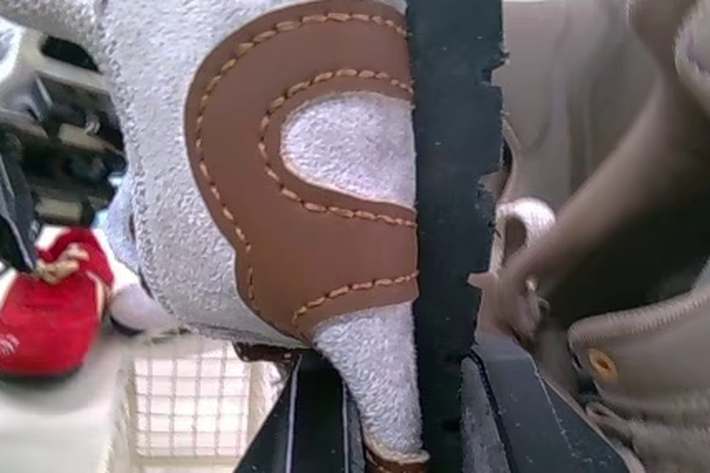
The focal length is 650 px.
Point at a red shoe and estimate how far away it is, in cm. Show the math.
Location: (42, 334)
Opposite edges: (10, 287), (97, 331)
Apparent size = √((97 − 10)² + (331 − 287)²) = 97 px
True size ≈ 7.3 cm
Distance = focal length × true size / apparent size = 650 × 7.3 / 97 = 48.9 cm
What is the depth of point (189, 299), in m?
0.073
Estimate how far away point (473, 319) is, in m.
0.079
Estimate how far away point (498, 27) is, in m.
0.071
